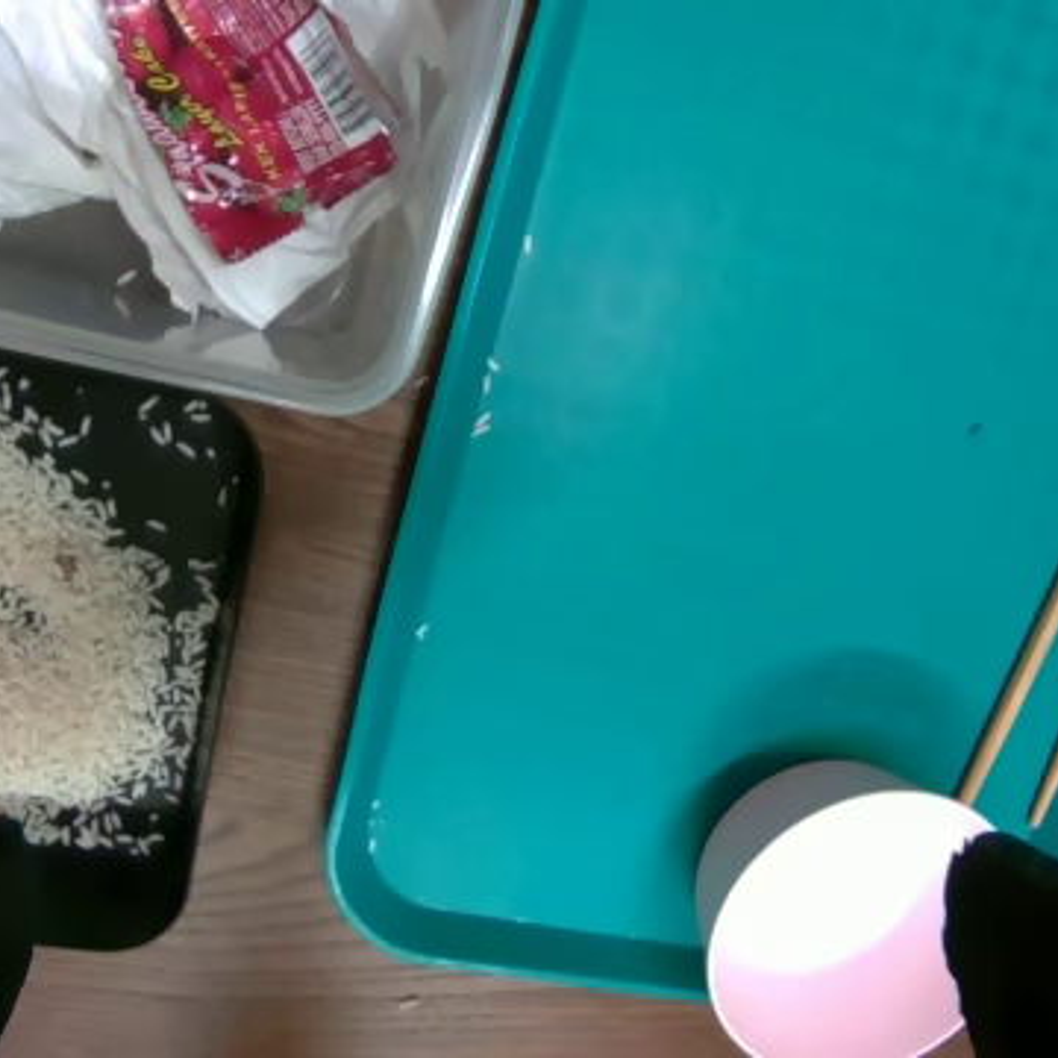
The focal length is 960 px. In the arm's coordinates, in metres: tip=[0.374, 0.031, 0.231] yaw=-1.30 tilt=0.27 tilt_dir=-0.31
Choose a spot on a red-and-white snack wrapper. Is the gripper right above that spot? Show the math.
Red-and-white snack wrapper: pixel (245, 107)
Where the gripper would land: (386, 475)
Offset right in the image ≈ -0.038 m
Offset up in the image ≈ 0.108 m
Image right, in the arm's axes = (cos(yaw), sin(yaw)) = (cos(-1.30), sin(-1.30)) = (0.267, -0.964)
Image up, in the arm's axes = (-sin(yaw), cos(yaw)) = (0.964, 0.267)
Move = offset right * image right + offset up * image up = -0.038 * (0.267, -0.964) + 0.108 * (0.964, 0.267) = (0.094, 0.065) m
Target = tip + move = (0.374, 0.031) + (0.094, 0.065) = (0.468, 0.096) m
Length of the move = sqrt(0.094^2 + 0.065^2) = 0.114 m
Lined up (within 0.02 m)? 0.114 >= 0.02, so no
